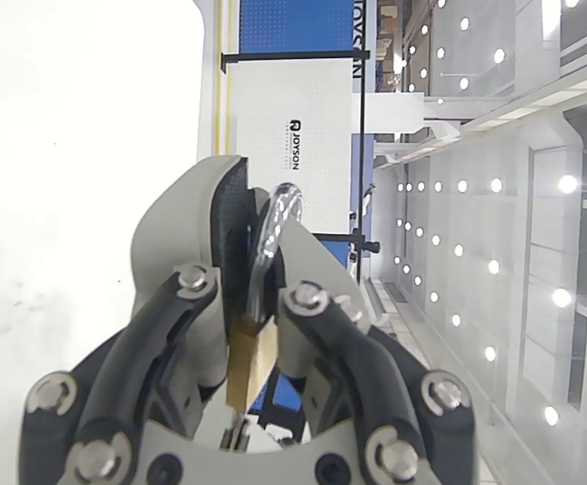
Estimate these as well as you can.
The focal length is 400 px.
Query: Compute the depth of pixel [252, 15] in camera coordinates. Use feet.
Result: 9.3
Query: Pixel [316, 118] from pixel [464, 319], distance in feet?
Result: 15.7
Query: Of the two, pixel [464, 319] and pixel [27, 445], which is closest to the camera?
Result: pixel [27, 445]
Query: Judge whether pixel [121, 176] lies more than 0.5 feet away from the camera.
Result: Yes.
